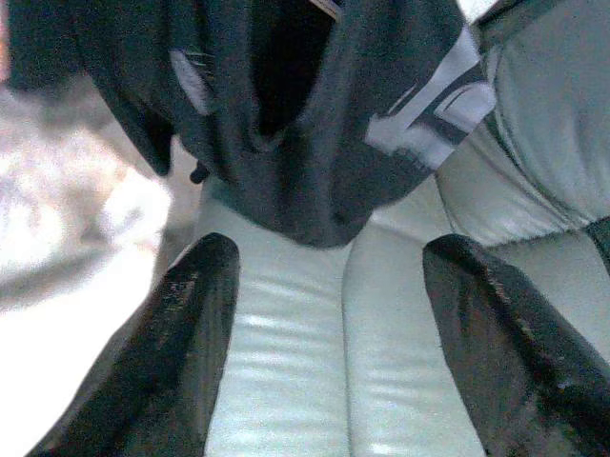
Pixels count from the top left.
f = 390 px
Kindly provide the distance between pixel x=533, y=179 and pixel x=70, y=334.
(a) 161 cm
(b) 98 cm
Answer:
b
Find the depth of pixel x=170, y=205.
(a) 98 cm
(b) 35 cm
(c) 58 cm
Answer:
a
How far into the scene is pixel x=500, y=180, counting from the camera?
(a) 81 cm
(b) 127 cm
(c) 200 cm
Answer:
a
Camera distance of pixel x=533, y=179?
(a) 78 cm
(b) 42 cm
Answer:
a
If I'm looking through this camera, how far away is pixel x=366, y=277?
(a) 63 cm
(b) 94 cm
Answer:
a
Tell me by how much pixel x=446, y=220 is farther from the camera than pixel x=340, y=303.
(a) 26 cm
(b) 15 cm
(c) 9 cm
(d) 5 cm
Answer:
a
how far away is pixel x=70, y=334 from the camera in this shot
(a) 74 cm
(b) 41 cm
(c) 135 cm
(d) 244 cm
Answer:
a
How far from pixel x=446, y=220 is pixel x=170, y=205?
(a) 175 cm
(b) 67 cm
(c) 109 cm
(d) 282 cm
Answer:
b
